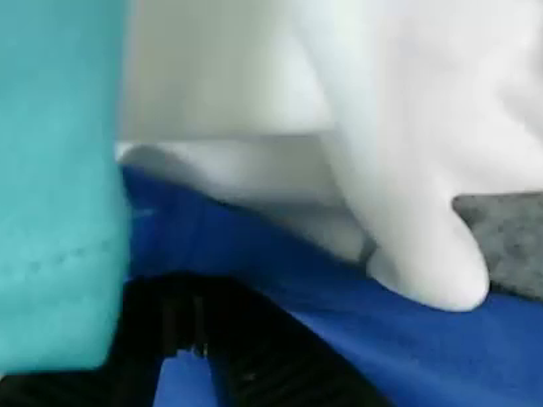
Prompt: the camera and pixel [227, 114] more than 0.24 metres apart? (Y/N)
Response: N.

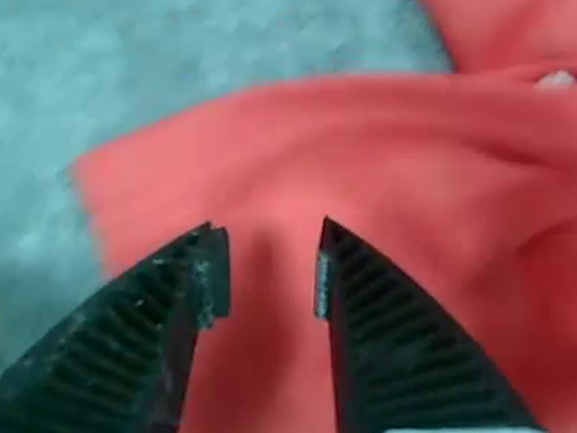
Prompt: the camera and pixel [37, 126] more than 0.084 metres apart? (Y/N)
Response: Y.

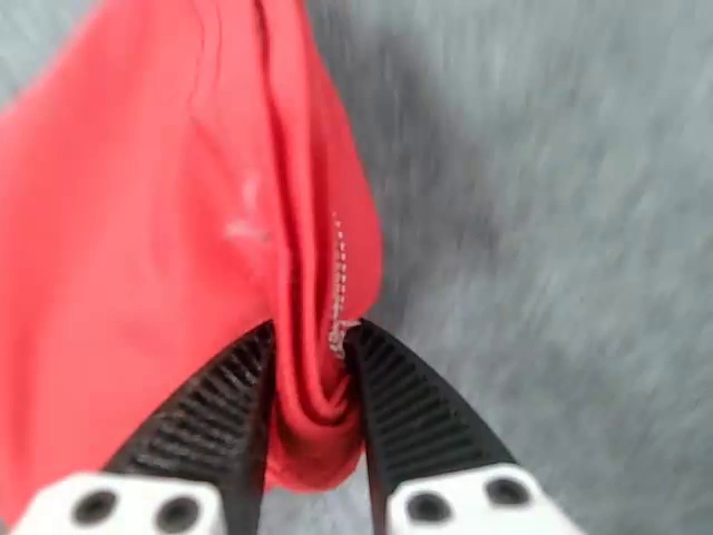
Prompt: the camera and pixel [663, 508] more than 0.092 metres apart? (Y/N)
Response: Y.

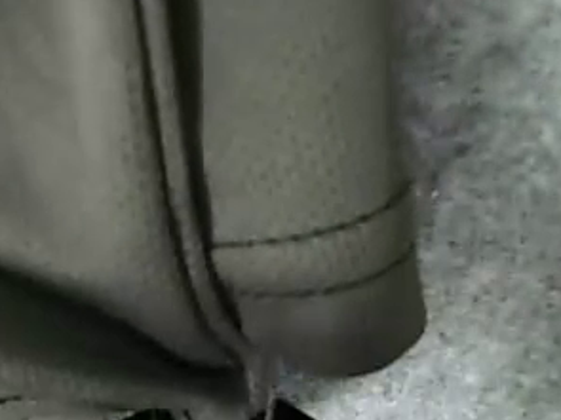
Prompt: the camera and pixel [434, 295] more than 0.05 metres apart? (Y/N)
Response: Y.

